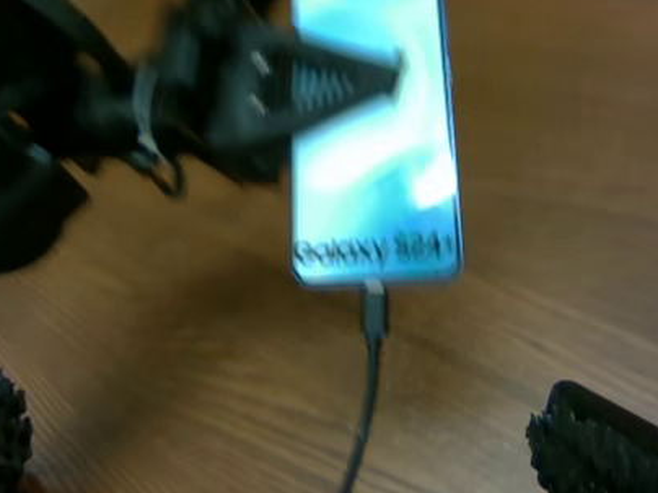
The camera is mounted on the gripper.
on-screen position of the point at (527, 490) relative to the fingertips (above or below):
below
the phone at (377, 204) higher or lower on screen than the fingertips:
higher
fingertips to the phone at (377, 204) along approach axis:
5.3 inches
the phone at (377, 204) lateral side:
right
